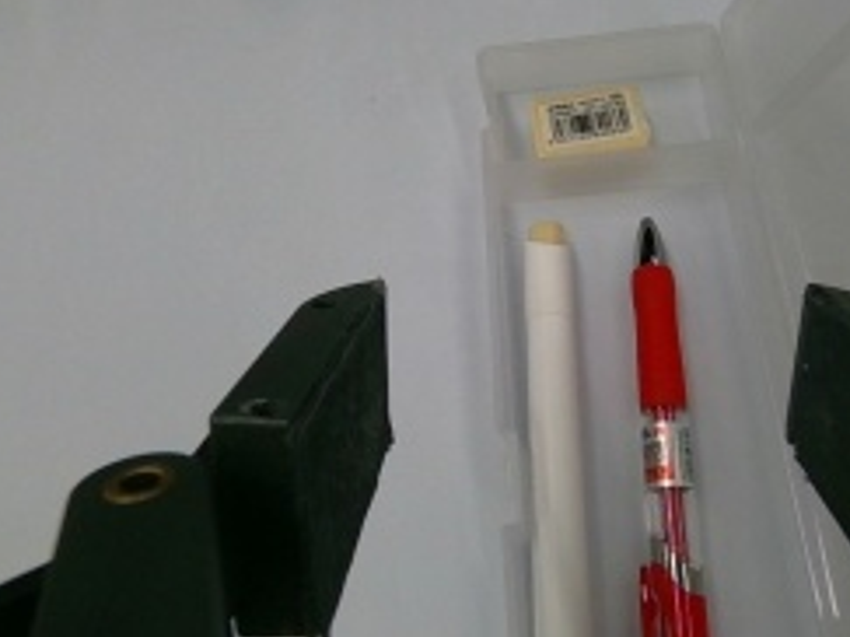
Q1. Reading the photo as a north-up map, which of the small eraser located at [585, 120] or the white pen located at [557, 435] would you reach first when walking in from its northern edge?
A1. the small eraser

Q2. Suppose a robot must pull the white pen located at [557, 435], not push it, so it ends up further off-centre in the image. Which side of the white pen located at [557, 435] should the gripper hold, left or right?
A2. right

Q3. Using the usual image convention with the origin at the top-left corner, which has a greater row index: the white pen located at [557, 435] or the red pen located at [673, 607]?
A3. the red pen

